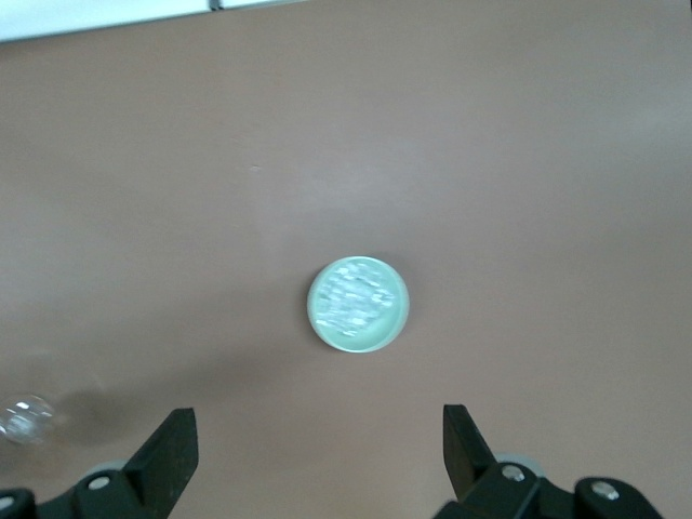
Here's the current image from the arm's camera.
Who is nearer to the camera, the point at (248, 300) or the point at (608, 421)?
the point at (248, 300)
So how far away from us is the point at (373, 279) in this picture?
about 609 millimeters
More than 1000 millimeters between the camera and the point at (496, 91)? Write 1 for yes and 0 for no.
0
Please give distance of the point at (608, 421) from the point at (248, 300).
about 636 millimeters
